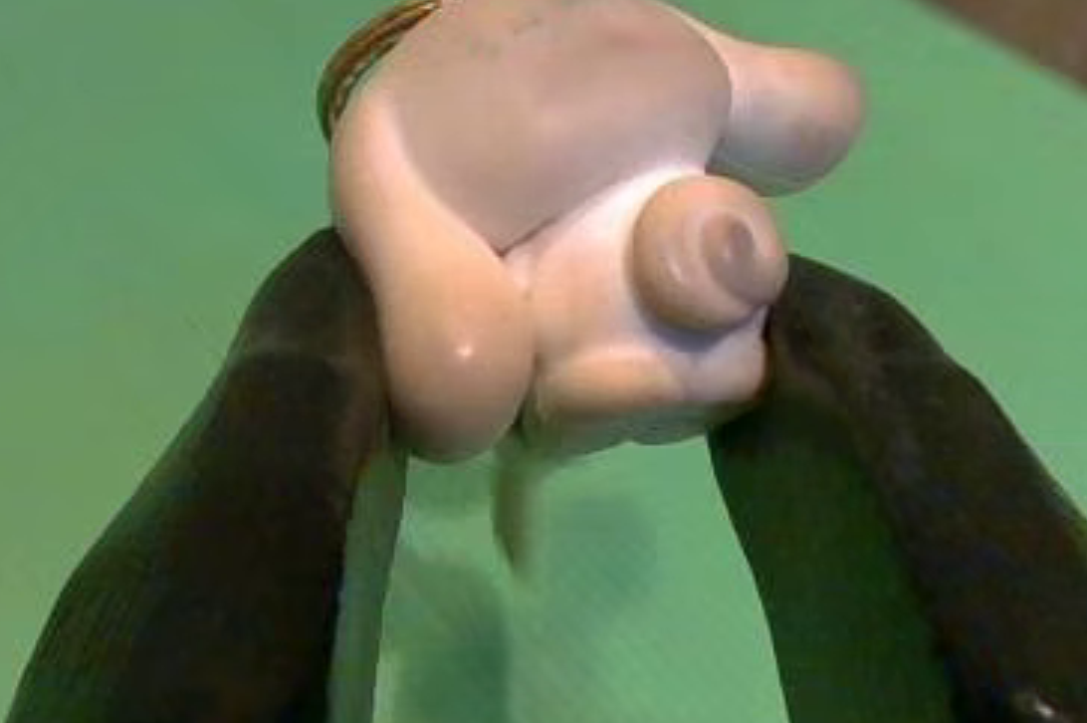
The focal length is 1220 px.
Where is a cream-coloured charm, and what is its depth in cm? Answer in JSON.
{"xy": [556, 162], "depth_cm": 8.6}
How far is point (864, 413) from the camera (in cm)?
7.4
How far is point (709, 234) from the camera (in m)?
0.084
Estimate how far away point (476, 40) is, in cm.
9.0
